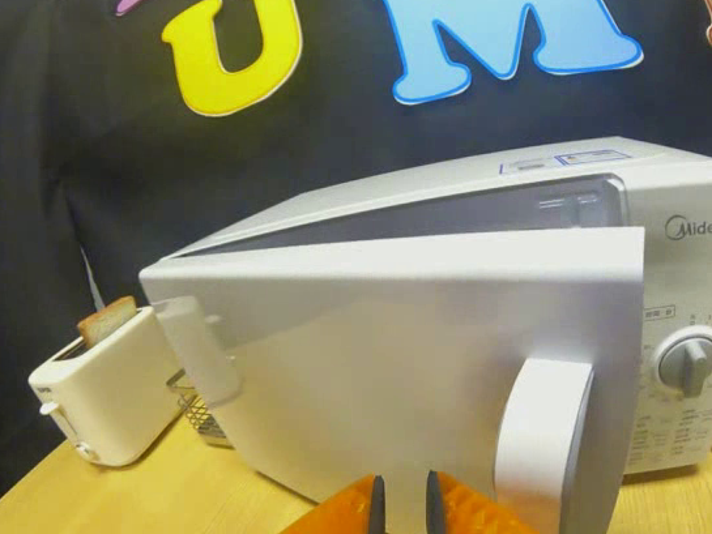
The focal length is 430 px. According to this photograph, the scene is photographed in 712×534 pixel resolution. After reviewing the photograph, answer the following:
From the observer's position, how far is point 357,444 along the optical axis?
0.190 m

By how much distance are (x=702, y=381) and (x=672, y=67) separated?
478 mm

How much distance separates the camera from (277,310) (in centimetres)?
18.1

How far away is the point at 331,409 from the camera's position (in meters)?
0.190

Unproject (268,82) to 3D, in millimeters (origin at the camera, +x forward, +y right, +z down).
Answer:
(630, -148, -345)

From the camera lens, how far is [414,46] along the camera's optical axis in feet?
1.702

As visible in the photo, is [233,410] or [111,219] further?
[111,219]

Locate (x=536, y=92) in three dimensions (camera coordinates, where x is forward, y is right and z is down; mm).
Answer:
(474, 221, -266)

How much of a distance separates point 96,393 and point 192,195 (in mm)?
464

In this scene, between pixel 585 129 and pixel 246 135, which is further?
pixel 246 135

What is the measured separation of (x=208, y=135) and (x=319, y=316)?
2.180 ft

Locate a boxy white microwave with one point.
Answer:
[473,334]

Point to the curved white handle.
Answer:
(544, 443)

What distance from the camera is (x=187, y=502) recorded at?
13.42 inches

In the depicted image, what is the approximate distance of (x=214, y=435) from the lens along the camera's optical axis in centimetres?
42.9

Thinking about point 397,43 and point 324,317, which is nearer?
point 324,317

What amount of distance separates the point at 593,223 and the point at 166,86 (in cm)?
81.6

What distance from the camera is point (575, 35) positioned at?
42.0cm

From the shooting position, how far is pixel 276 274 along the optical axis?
17.1cm
